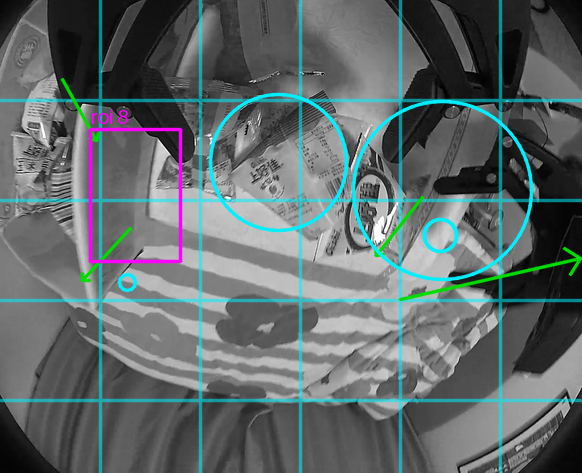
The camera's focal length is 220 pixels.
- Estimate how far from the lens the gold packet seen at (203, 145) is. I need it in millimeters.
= 166
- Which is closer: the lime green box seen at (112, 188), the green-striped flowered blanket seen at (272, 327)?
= lime green box
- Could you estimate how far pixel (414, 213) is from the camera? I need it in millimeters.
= 189
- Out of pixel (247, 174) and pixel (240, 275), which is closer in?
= pixel (247, 174)
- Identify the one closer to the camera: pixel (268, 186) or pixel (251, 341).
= pixel (268, 186)
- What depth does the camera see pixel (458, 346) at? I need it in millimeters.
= 624
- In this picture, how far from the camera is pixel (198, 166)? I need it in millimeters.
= 182
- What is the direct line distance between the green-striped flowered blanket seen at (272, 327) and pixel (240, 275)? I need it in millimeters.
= 211
